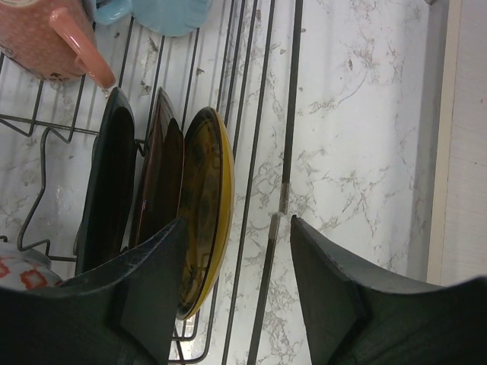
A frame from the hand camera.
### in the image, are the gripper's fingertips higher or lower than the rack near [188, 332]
In the image, the gripper's fingertips appear higher than the rack near [188, 332].

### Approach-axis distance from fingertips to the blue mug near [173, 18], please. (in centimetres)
18.9 centimetres forward.

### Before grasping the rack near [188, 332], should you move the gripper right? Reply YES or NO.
NO.

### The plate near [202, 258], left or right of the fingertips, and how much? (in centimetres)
2.2 centimetres left or so.

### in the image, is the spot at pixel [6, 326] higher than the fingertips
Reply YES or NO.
NO.

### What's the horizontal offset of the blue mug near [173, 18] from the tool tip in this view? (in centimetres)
5.6 centimetres left, roughly.

